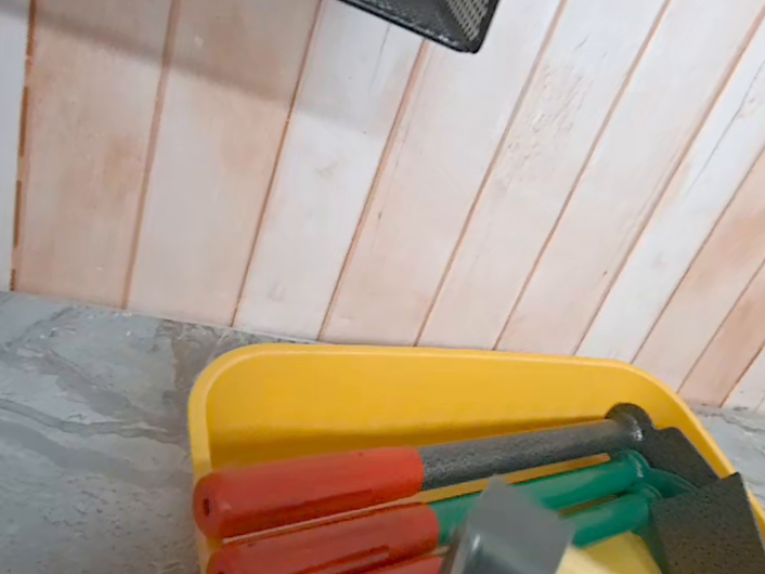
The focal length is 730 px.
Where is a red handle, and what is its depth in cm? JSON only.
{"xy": [249, 499], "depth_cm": 29.1}
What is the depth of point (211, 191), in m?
0.46
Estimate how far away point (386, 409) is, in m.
0.44
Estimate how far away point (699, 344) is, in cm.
67.6
